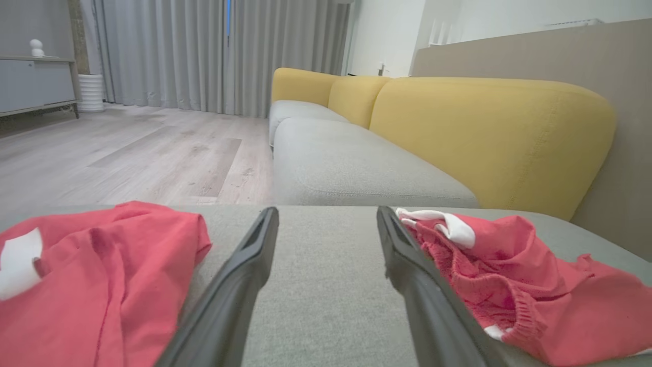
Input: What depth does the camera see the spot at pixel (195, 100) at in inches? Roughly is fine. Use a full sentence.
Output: Measured from the camera, the spot at pixel (195, 100) is 124 inches away.
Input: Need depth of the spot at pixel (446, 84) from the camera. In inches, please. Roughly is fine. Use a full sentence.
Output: The image puts the spot at pixel (446, 84) at a depth of 40 inches.
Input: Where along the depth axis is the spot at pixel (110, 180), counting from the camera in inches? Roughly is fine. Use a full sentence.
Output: The distance between the lens and the spot at pixel (110, 180) is 46 inches.
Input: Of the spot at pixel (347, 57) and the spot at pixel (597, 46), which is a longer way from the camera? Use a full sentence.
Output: Checking the spot at pixel (347, 57) against the spot at pixel (597, 46), the farther from the camera turns out to be the spot at pixel (347, 57).
